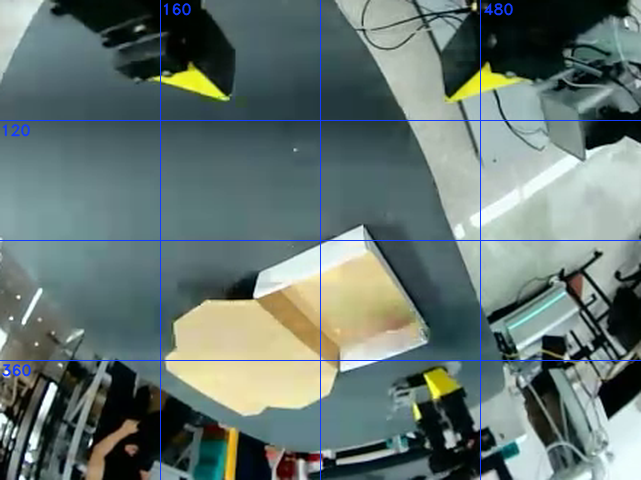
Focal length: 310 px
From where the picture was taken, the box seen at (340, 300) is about 396 mm away.
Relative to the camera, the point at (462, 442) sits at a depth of 207 mm.
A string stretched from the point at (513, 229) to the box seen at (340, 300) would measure 1260 mm.
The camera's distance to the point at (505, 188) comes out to 1130 mm.
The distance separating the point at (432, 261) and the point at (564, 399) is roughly 1779 mm.
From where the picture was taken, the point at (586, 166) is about 1051 mm away.
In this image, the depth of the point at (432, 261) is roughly 363 mm.
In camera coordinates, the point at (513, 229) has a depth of 1264 mm.
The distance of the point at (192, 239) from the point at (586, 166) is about 1665 mm.
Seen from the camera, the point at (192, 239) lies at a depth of 340 mm.
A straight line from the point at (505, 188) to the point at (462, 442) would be 1209 mm long.
